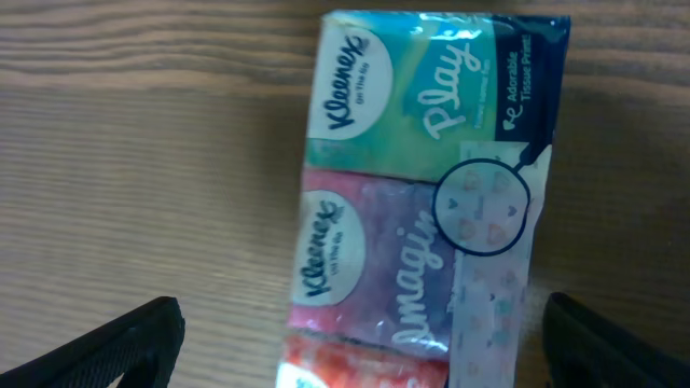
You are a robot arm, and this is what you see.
**how far away is the spot at pixel (368, 127) from the camera in this shot**
107 mm

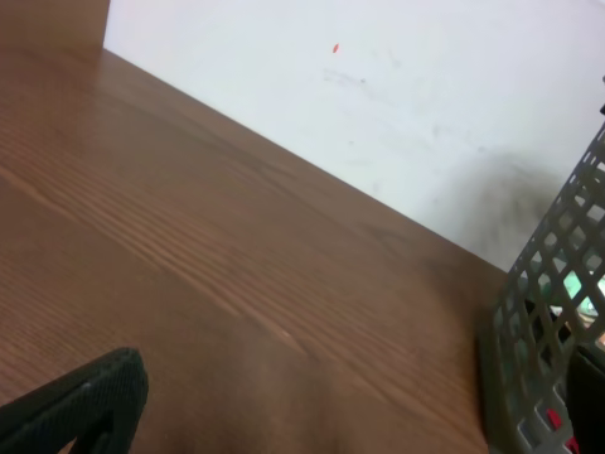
**how far away is the spot at pixel (192, 130) from the camera in this shot**
573 mm

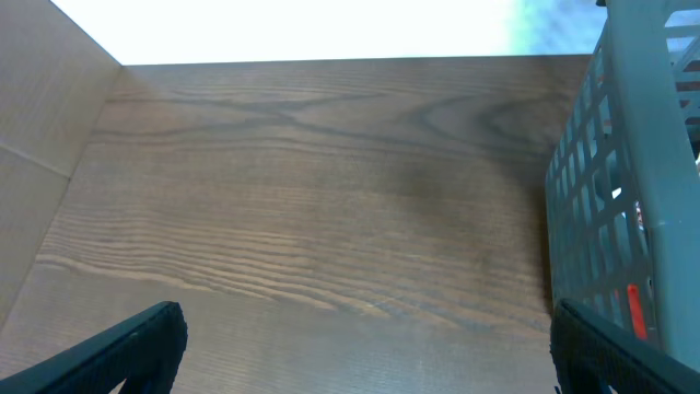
**how far away is the spot at pixel (186, 375) from the camera in this shot**
404 mm

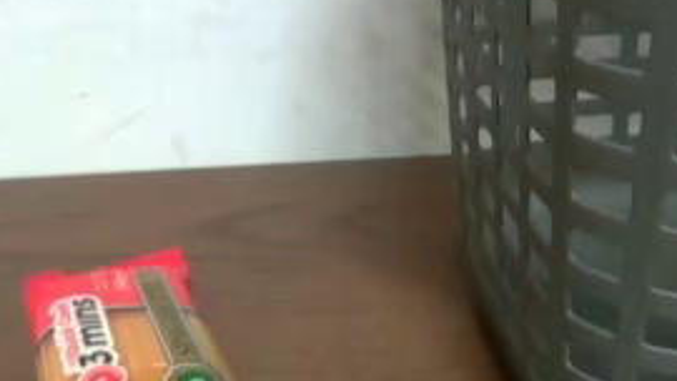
**how far away is the spot at pixel (219, 141) from the camera in this shot**
625 mm

